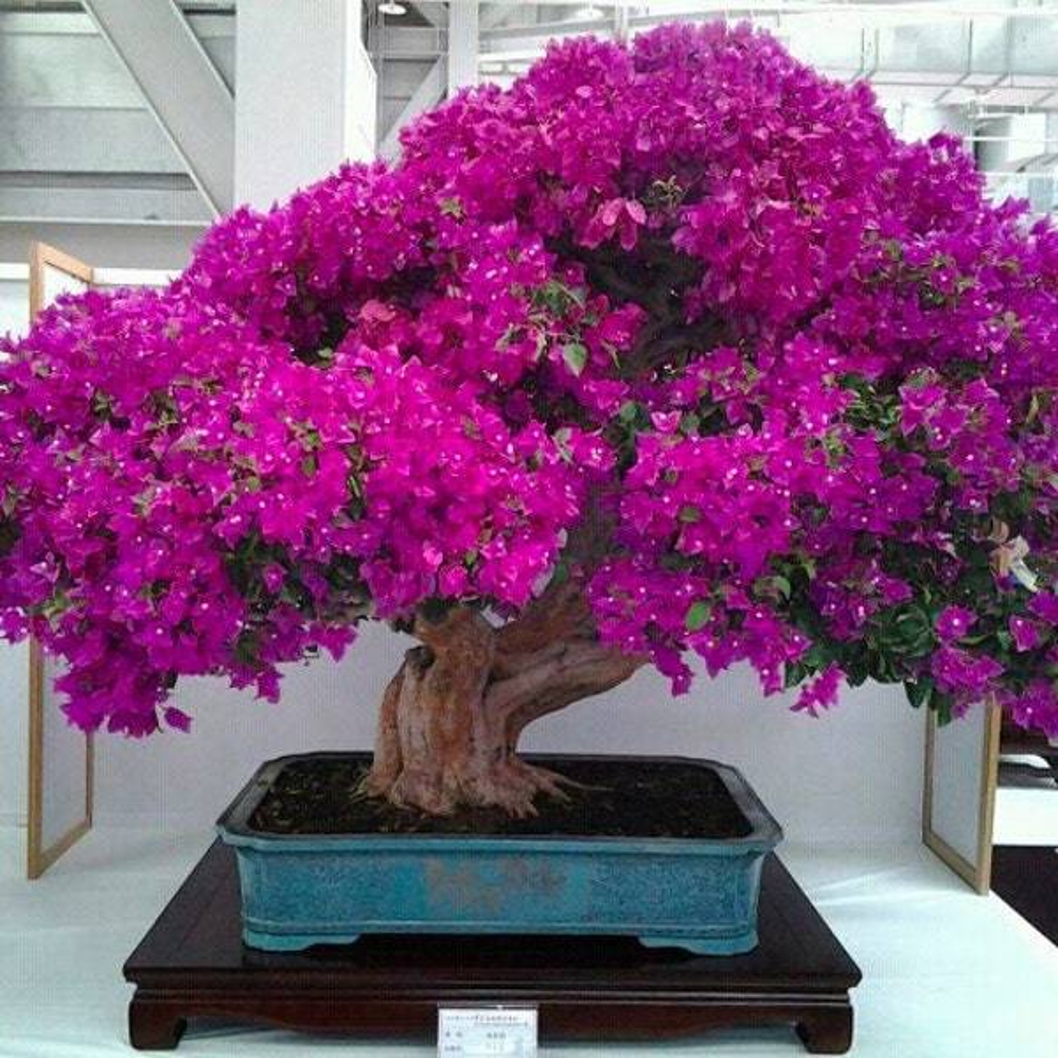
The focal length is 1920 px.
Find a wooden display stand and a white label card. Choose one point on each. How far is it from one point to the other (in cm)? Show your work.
Wooden display stand: at (485, 974), depth ≈ 208.1 cm
White label card: at (487, 1032), depth ≈ 204.9 cm
Difference across the image ≈ 5.5 cm
Depth difference = 208.1 - 204.9 = 3.2 cm
Distance = sqrt(difference across the image^2 + depth difference^2) = sqrt(5.5^2 + 3.2^2) = 6.4 cm
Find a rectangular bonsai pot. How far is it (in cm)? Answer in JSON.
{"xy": [498, 880], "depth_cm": 212.7}
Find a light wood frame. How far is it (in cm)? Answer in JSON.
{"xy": [37, 678], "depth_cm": 253.6}
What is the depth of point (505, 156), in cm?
199.1
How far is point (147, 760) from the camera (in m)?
2.801
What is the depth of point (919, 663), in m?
1.961
